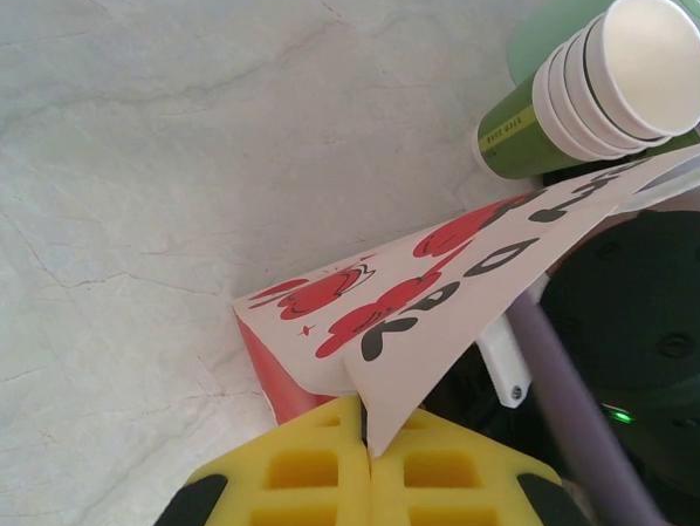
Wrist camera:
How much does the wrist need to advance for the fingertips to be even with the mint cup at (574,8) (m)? About 0.334 metres.
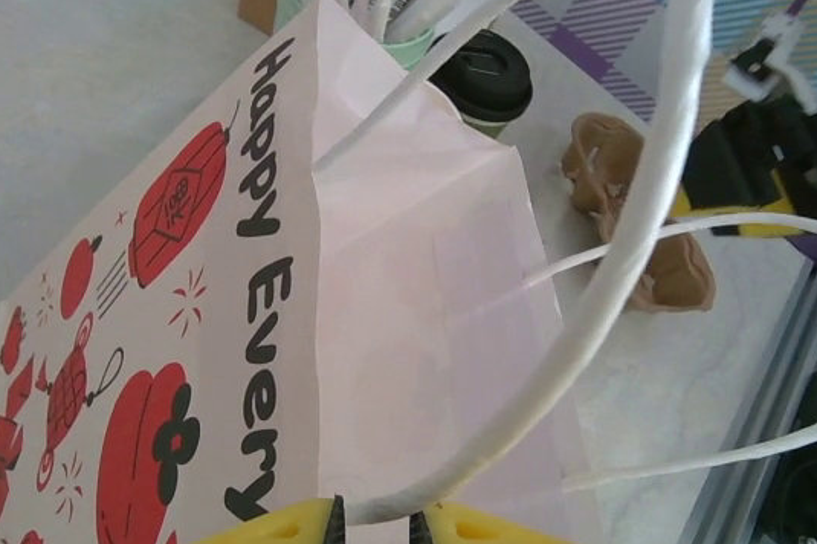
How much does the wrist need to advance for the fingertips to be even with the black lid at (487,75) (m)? About 0.406 metres.
